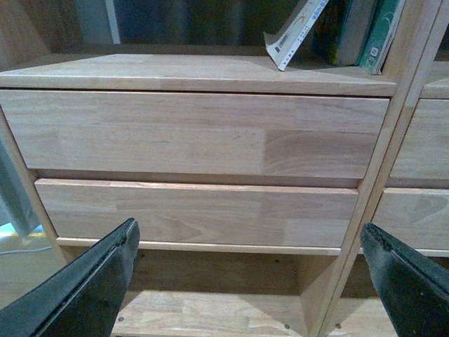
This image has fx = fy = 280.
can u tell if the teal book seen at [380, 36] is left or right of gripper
Aligning the TCP with the teal book seen at [380, 36] requires a shift to the right.
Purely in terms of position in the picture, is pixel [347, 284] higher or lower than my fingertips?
Pixel [347, 284] is lower in the picture.
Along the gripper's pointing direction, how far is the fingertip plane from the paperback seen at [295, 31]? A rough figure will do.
Ignoring sideways offset, the paperback seen at [295, 31] is ahead of the fingertips along the gripper's axis by 38 centimeters.
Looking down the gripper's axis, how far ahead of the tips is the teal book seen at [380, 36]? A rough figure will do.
The remaining forward travel before the fingers are even with the teal book seen at [380, 36] is 36 centimeters.
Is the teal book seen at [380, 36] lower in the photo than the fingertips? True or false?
False.
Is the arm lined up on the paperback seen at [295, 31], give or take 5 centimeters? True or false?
false
